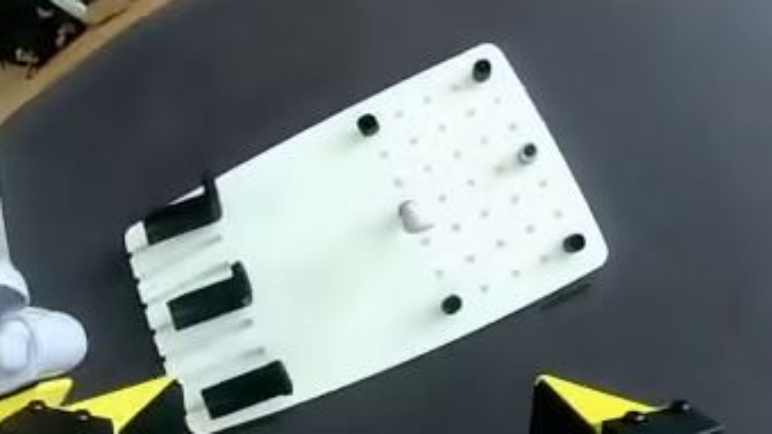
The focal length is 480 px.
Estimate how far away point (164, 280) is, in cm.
31.4
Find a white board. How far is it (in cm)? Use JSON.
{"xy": [348, 285], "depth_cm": 29.1}
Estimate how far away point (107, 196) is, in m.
0.343
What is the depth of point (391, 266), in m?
0.288
